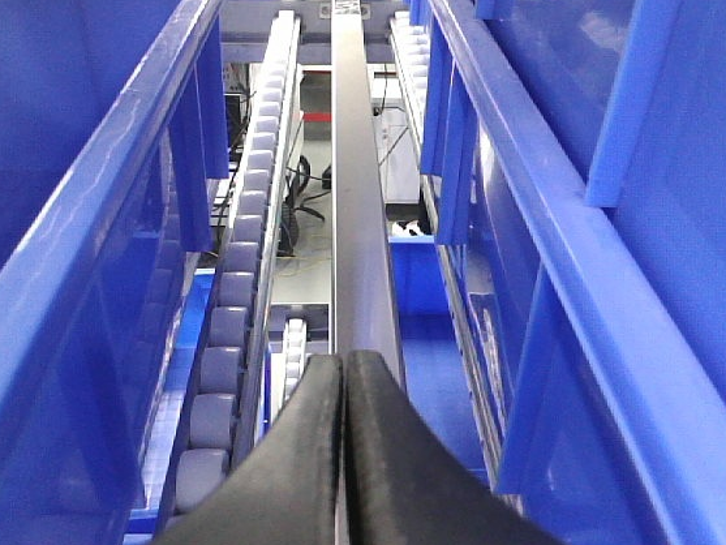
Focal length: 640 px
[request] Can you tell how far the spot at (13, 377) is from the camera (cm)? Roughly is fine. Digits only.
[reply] 15
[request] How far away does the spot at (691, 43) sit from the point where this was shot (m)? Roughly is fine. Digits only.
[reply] 0.16
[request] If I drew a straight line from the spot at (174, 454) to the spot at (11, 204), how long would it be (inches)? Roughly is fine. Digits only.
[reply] 11
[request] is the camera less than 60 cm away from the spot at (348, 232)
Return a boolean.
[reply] true
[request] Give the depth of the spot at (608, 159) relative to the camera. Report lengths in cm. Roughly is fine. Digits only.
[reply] 20
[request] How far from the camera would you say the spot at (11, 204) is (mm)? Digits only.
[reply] 494
